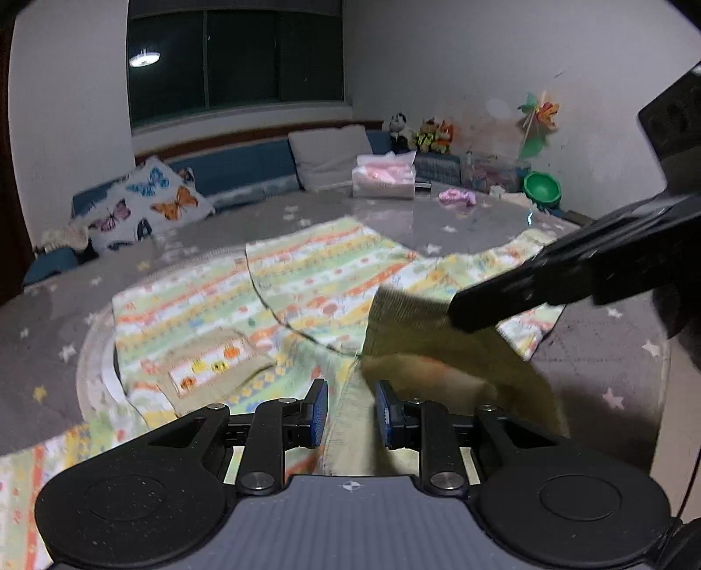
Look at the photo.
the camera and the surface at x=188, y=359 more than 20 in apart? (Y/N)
N.
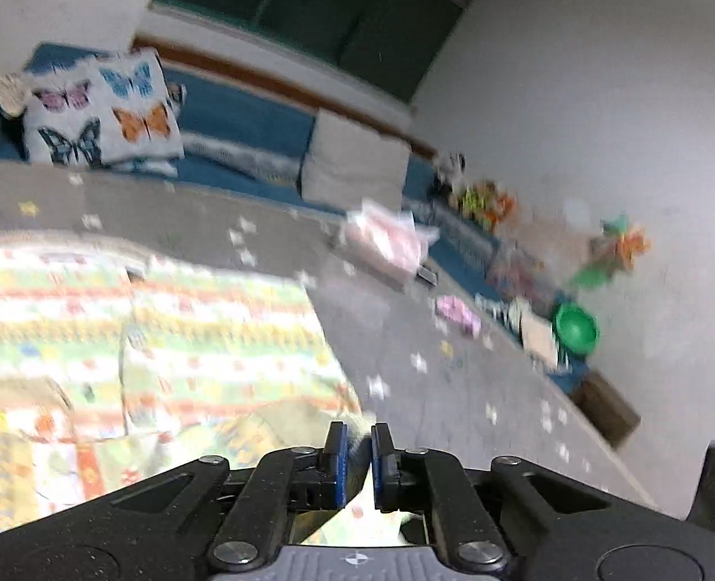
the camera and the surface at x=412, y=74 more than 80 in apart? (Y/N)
Y.
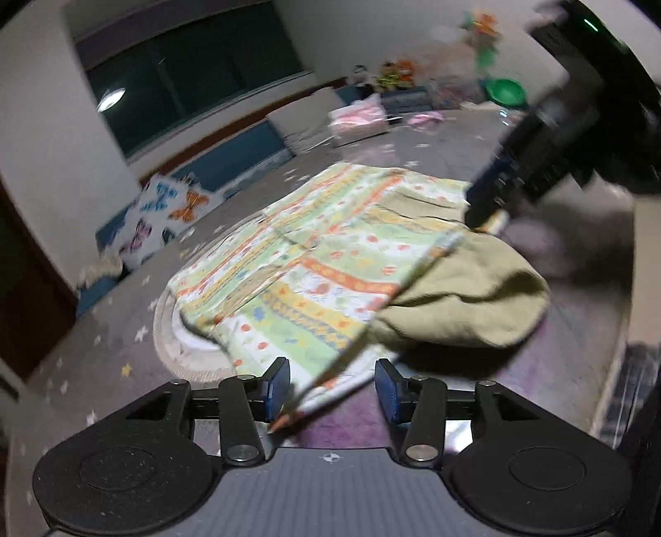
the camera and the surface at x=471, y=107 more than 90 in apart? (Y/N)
N.
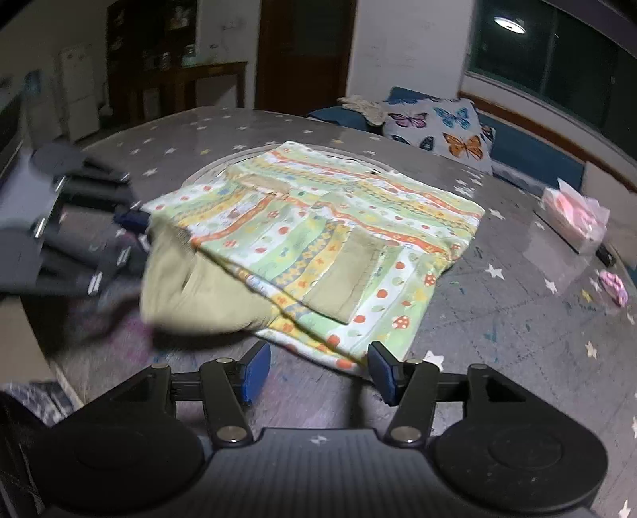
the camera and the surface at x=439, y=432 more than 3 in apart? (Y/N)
Y.
